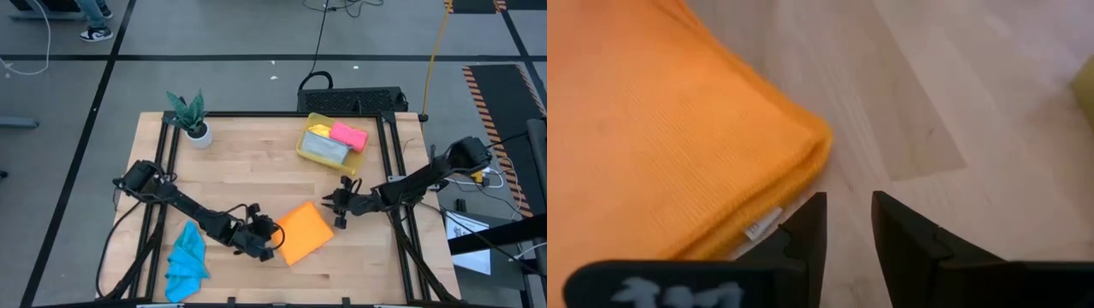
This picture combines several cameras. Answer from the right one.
To aim the arm at the small white tag at (762, 226), jog it 4 cm left and 2 cm down.
